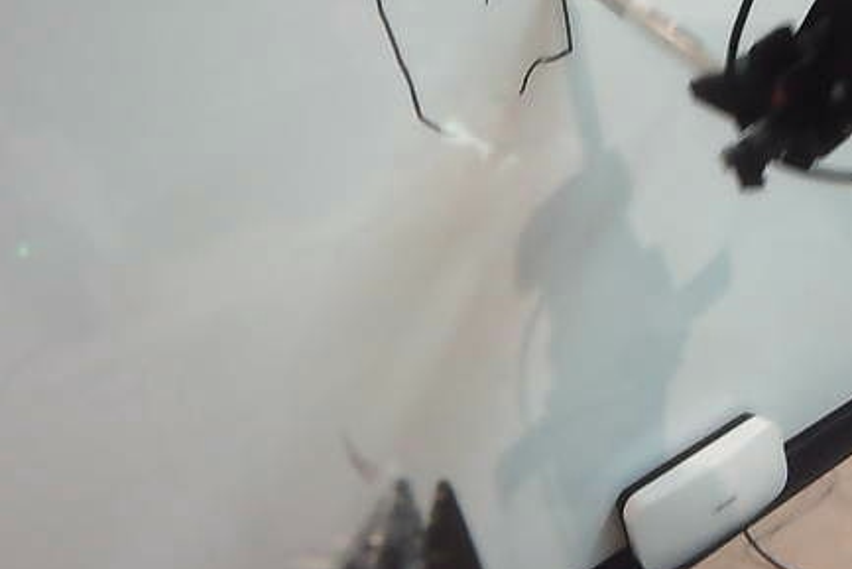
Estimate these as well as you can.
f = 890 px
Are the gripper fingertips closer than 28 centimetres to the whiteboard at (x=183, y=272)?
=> no
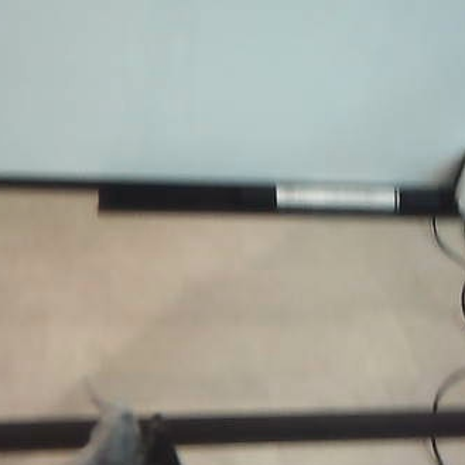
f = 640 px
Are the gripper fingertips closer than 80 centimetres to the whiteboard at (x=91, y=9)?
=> yes
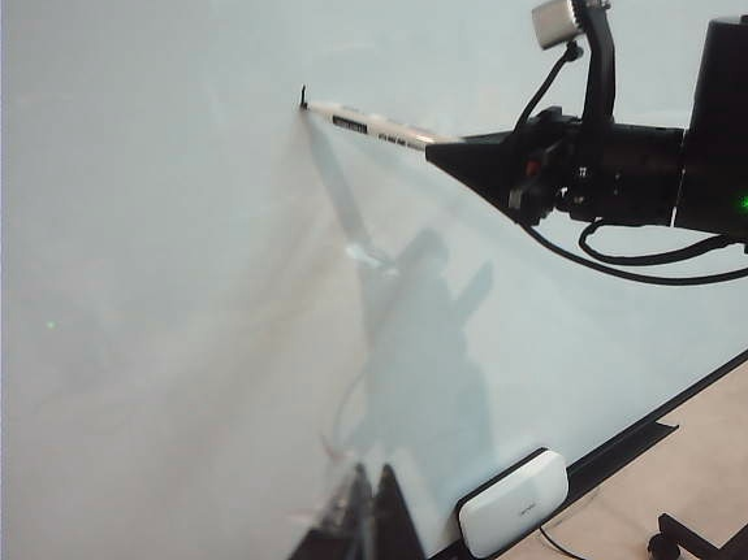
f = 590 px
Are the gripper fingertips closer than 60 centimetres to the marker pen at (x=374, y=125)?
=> yes
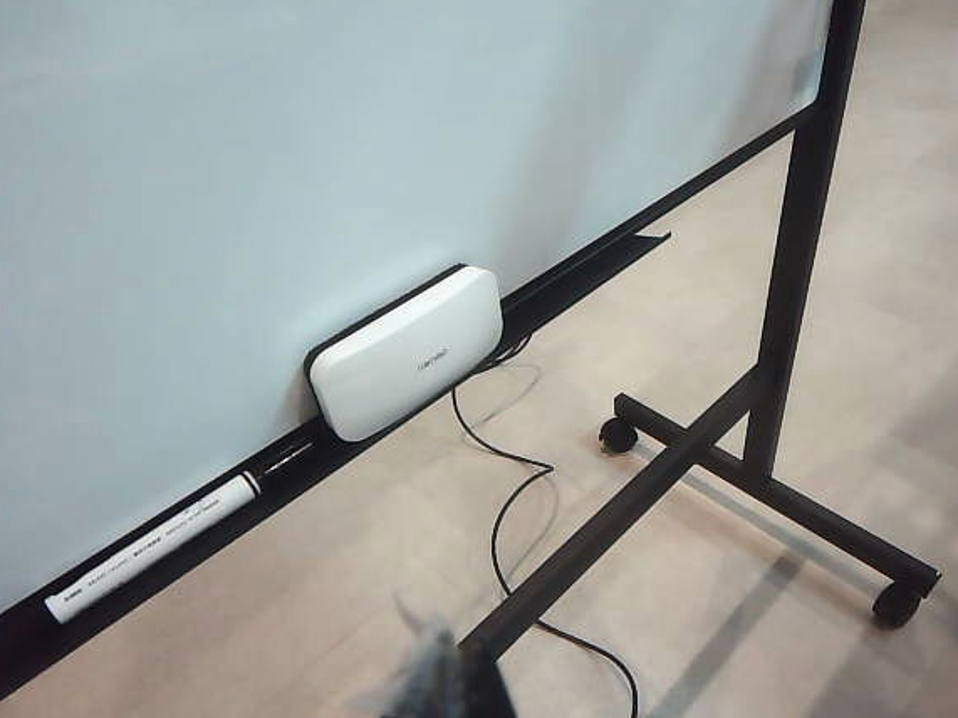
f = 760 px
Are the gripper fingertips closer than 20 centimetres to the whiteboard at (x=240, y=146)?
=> no
